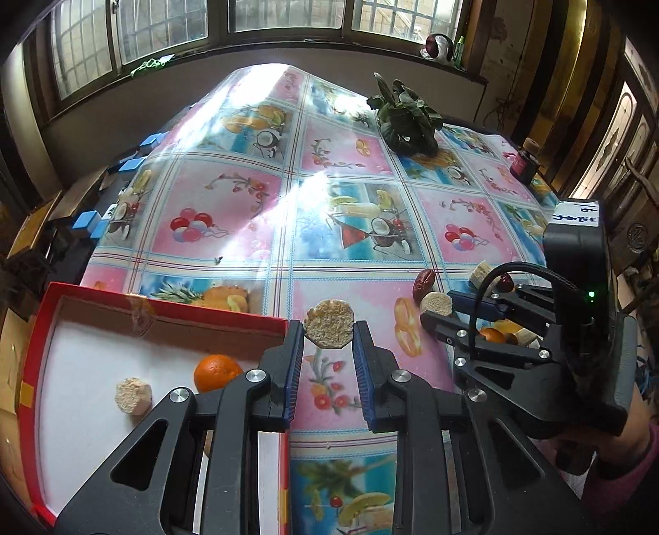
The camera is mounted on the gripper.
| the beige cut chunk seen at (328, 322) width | 0.9 inches |
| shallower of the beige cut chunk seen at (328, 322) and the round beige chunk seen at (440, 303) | the beige cut chunk |
